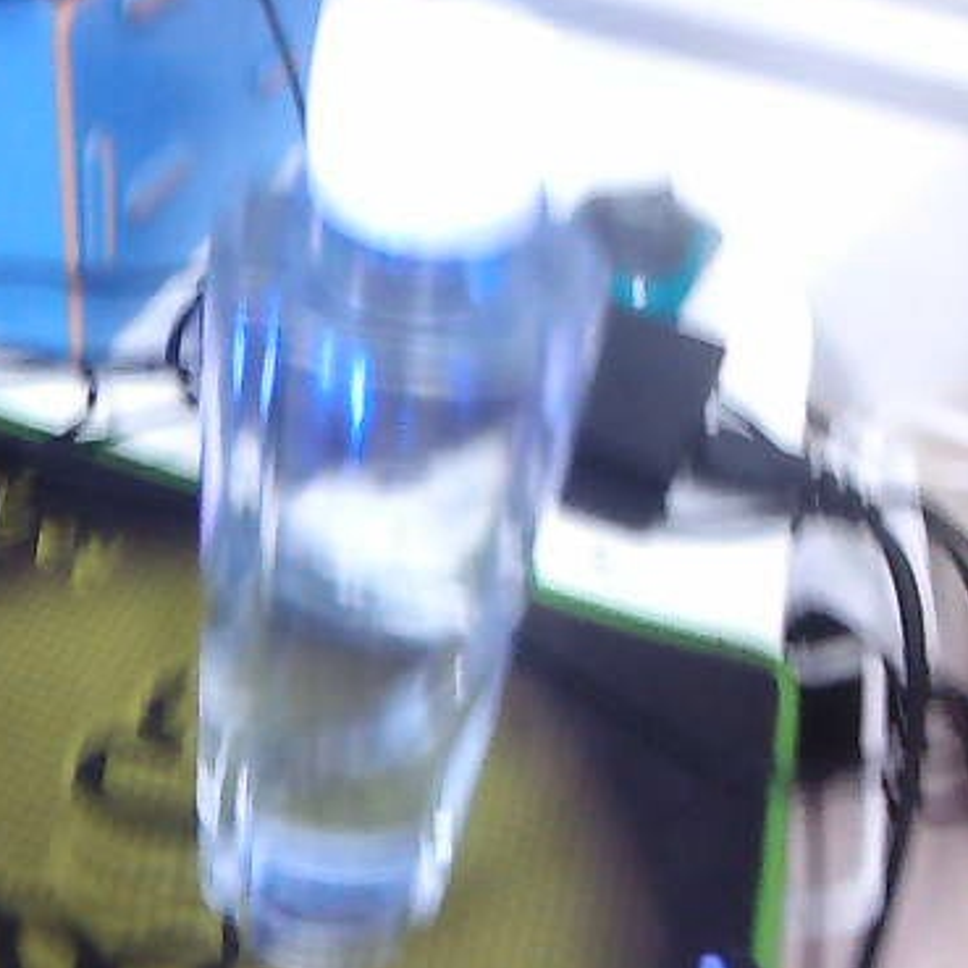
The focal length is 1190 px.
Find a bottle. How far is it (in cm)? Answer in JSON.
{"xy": [373, 512], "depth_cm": 16.6}
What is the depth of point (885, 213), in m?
0.471
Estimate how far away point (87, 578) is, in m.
0.321
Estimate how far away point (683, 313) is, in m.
0.447
